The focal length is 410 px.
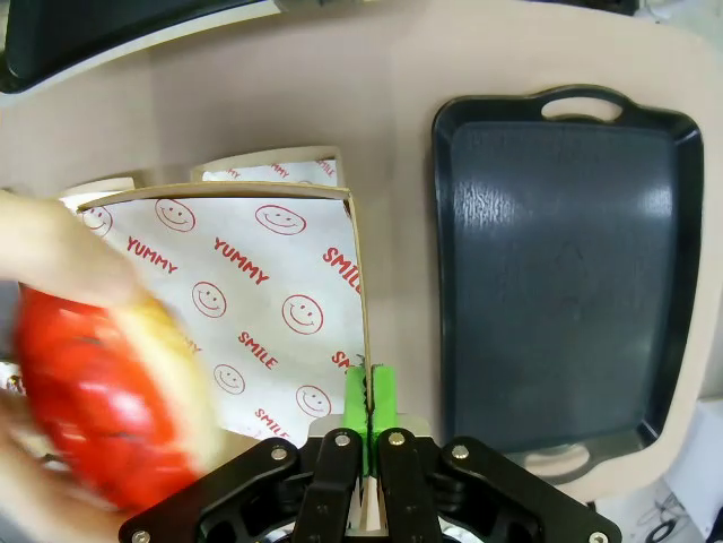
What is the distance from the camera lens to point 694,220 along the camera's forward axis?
322 millimetres

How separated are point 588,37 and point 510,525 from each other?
0.41 m

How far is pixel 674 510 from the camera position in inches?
64.77

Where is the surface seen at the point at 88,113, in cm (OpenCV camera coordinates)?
(-28.8, -17.6, 33.8)

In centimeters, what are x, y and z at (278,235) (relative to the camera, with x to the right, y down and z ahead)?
(-3.0, -1.6, 14.1)

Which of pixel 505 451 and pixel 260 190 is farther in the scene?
pixel 505 451

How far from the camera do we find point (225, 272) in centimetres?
14.9

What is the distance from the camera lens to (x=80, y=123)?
34.1 cm

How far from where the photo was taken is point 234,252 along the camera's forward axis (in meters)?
0.15

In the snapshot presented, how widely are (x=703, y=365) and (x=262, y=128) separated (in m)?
0.58

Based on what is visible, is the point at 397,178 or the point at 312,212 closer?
the point at 312,212

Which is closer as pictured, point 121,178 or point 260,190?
point 260,190

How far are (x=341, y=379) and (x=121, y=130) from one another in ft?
1.16

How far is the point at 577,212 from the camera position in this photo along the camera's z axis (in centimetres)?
34.4

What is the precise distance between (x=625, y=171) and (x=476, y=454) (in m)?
0.36

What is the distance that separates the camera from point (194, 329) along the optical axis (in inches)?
6.29

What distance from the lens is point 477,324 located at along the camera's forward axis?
378 millimetres

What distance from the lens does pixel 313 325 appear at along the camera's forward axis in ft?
0.50

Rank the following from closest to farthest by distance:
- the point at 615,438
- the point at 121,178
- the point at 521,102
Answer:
the point at 521,102 < the point at 121,178 < the point at 615,438

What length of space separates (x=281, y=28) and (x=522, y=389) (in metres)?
0.42

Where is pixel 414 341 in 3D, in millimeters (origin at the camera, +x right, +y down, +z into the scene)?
(49, 58, 392)

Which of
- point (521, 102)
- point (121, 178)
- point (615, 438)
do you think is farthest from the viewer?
point (615, 438)

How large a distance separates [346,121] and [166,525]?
0.33 m
